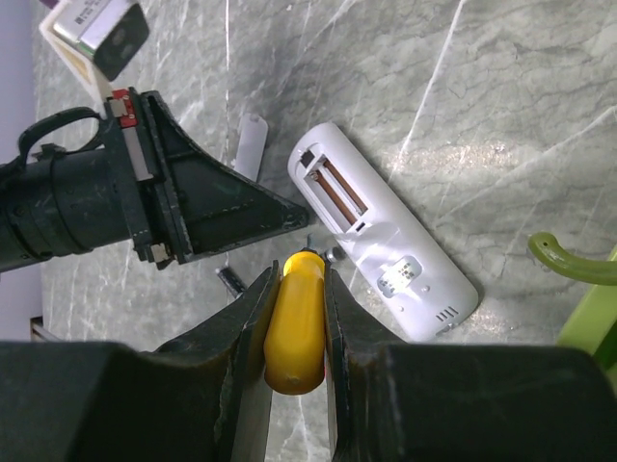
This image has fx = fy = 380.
Question: Let me know how far beyond the spot at pixel [362, 315] the spot at pixel [110, 199] sits along the viewing direction.
A) 35.3 cm B) 10.8 cm C) 19.5 cm
Answer: B

Question: What's the front-to-back distance from the spot at pixel [40, 129] to the spot at pixel [184, 28], relative to the camera?
A) 31.5 cm B) 14.7 cm C) 21.5 cm
Answer: B

Question: How far are the spot at pixel [184, 28] and the spot at pixel [40, 129] from each other?
A) 34.4 cm B) 19.9 cm C) 6.7 cm D) 11.5 cm
Answer: B

Question: Calculate the distance from the spot at pixel [110, 199] to the spot at pixel [243, 312].
A) 24.5 cm B) 41.1 cm C) 14.6 cm D) 69.0 cm
Answer: C

